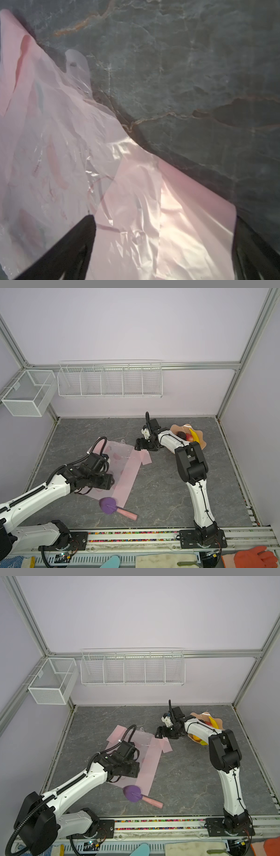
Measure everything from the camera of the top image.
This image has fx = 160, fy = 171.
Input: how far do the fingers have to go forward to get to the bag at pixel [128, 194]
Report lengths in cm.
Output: 4.0cm
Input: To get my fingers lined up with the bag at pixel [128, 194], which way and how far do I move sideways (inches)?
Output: left: 1.1in
